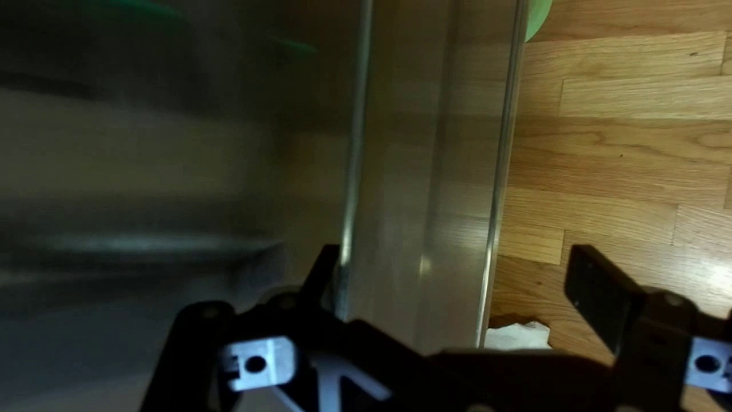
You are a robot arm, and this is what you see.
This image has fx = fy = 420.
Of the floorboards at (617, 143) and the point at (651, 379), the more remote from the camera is the floorboards at (617, 143).
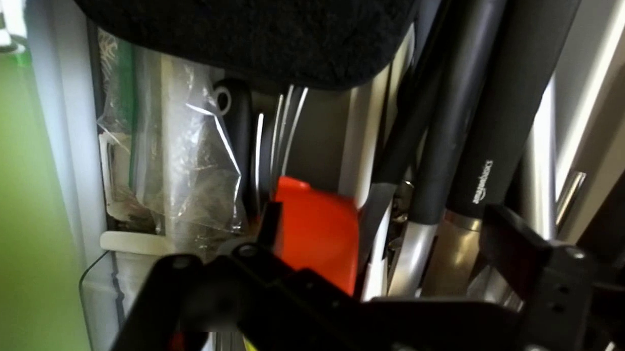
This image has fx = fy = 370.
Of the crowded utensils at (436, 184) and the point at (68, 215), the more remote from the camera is the point at (68, 215).
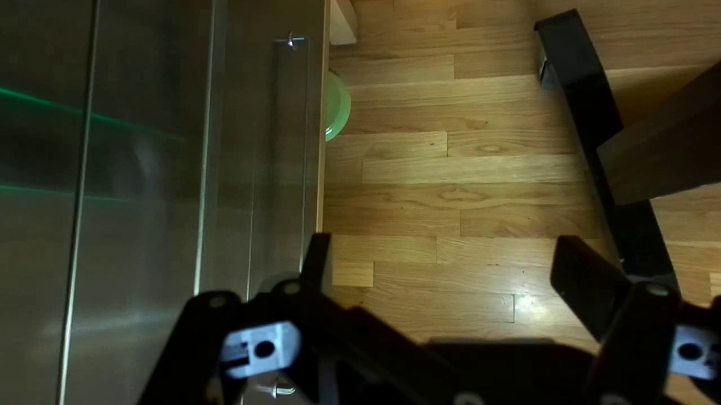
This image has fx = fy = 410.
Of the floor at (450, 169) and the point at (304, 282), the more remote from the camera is the floor at (450, 169).
